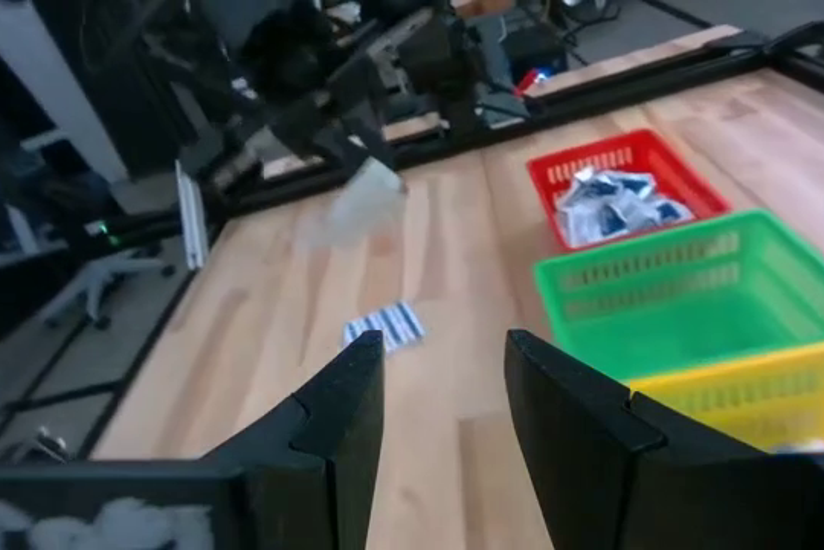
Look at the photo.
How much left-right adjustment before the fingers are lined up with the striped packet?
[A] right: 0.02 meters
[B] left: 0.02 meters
[B] left: 0.02 meters
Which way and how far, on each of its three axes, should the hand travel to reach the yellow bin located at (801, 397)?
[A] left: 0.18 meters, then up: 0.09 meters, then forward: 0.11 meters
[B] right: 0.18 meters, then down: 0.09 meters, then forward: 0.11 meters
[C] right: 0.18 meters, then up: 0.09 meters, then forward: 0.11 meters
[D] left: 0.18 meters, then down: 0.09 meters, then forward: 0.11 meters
[B] right: 0.18 meters, then down: 0.09 meters, then forward: 0.11 meters
